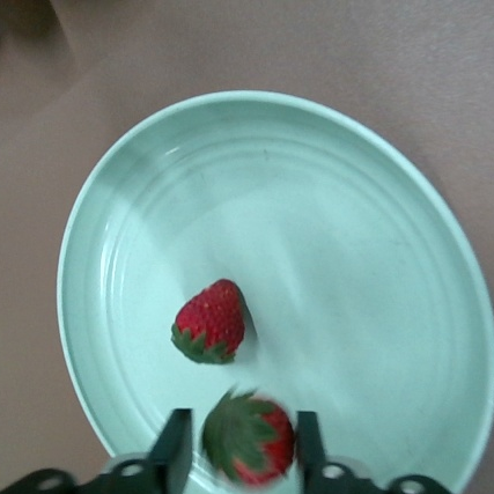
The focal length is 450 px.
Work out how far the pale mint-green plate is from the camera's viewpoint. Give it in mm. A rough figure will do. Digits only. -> 190
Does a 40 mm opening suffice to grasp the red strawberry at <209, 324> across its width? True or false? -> True
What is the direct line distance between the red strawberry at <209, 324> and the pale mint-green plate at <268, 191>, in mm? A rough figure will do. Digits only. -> 61
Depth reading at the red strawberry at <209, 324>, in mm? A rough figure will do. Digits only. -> 185
